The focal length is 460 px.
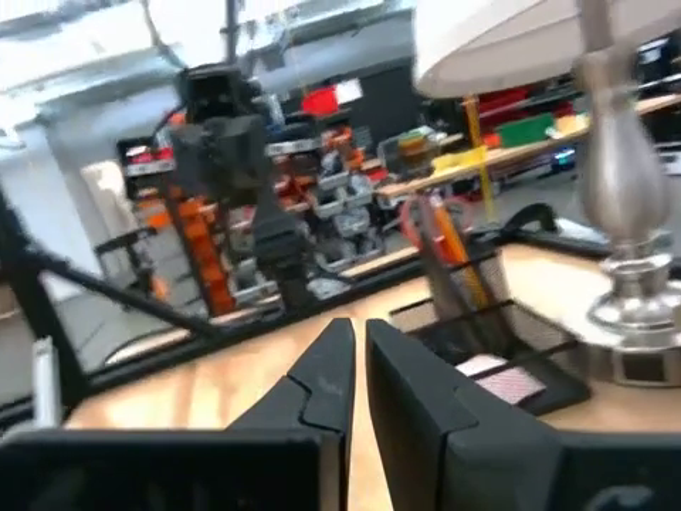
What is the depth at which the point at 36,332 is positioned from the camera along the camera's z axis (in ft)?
2.031

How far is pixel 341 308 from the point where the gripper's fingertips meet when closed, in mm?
605

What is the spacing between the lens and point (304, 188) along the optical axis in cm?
229.6

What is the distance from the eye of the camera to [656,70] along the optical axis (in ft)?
12.891

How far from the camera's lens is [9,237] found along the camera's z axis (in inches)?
23.43

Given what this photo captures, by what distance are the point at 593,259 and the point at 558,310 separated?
141 millimetres

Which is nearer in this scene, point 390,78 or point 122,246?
point 122,246

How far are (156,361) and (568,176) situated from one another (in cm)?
461.9

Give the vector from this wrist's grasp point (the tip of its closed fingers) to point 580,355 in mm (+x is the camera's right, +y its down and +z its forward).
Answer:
(181, 58, 253)

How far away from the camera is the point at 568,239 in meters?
0.673

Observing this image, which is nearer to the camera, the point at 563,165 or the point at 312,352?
the point at 312,352

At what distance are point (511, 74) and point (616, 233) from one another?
16.8 cm

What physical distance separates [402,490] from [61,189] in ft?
17.971

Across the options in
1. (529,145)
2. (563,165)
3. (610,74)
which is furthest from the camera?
(563,165)

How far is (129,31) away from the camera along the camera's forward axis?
439.7 cm

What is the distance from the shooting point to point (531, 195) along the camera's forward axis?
4239 mm

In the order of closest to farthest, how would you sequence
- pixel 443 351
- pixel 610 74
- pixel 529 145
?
1. pixel 610 74
2. pixel 443 351
3. pixel 529 145

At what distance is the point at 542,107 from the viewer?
166.72 inches

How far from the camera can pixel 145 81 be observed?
15.438 feet

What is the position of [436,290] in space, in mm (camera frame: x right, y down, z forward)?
(105, 38, 515)

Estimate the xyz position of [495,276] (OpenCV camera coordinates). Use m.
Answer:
(0.156, 0.021, 0.475)

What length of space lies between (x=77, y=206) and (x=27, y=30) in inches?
67.26

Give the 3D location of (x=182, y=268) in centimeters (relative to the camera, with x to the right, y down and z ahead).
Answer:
(-90.9, 7.7, 257.7)

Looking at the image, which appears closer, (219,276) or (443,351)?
(443,351)

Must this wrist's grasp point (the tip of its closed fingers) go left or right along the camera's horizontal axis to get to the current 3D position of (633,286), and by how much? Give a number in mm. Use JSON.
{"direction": "right", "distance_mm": 230}

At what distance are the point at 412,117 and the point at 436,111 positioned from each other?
16.29 inches

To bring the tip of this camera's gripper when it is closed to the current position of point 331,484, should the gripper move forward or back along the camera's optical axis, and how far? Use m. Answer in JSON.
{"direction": "back", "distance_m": 0.067}
